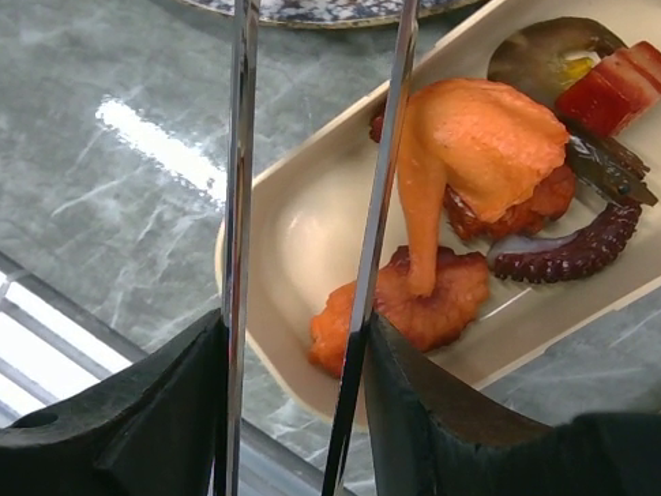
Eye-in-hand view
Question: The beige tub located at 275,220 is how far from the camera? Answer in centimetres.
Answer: Looks like 21.5 cm.

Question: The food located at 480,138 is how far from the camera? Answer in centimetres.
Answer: Looks like 16.1 cm.

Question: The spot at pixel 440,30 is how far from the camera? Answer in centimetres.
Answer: Looks like 20.1 cm.

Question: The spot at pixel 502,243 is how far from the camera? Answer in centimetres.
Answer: Looks like 19.4 cm.

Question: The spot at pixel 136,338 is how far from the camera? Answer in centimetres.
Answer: Looks like 24.4 cm.

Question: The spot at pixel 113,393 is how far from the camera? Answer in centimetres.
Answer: Looks like 8.7 cm.

